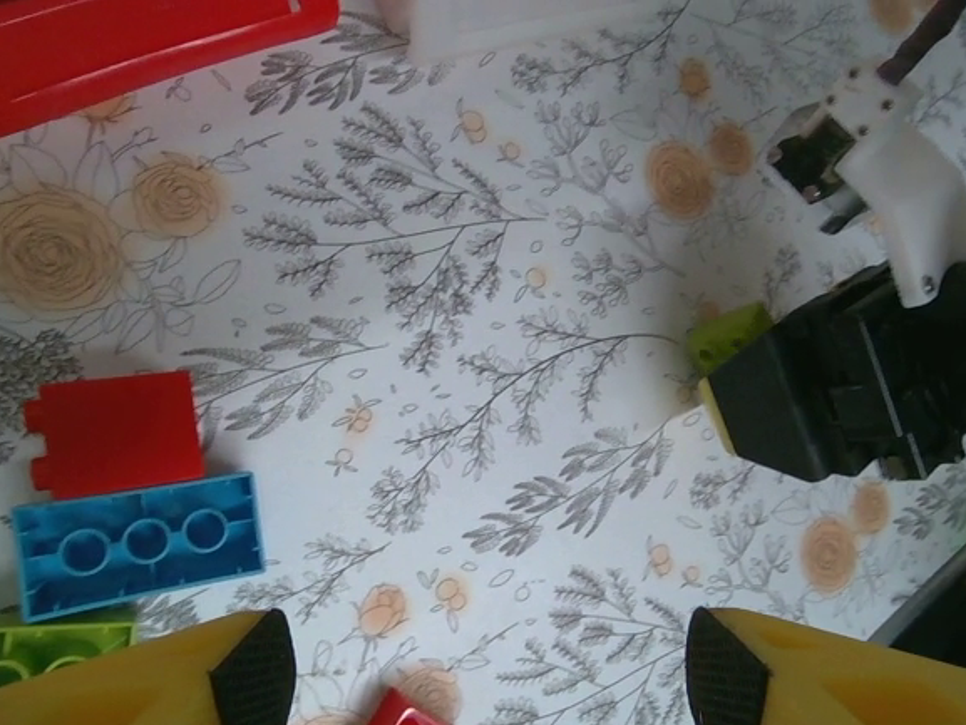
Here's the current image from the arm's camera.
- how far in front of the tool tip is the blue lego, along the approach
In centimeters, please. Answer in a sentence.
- Depth-wise, along the approach, the blue lego lies in front of the fingers by 8.4 cm.
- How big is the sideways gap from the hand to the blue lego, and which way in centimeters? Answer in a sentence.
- For the fingers to line up with the blue lego, the hand should shift 10.2 cm to the left.
